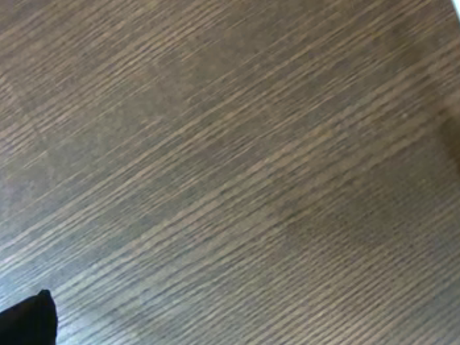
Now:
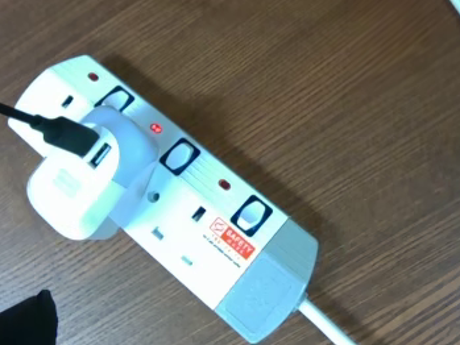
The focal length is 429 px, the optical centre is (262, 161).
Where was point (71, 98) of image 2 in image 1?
out of view
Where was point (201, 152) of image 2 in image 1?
out of view
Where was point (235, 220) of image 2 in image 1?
out of view
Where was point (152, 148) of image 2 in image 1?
out of view
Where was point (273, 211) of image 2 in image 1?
out of view
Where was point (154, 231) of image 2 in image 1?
out of view
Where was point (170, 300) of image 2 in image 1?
out of view
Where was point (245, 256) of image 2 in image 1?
out of view
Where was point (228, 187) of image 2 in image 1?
out of view
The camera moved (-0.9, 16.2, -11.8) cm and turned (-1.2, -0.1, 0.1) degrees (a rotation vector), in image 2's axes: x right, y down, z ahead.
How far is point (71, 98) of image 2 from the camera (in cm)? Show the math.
Match in image 1: out of view, so can't triangulate
Depth ≈ 25.8 cm
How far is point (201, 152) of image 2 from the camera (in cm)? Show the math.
Match in image 1: out of view, so can't triangulate
Depth ≈ 24.9 cm
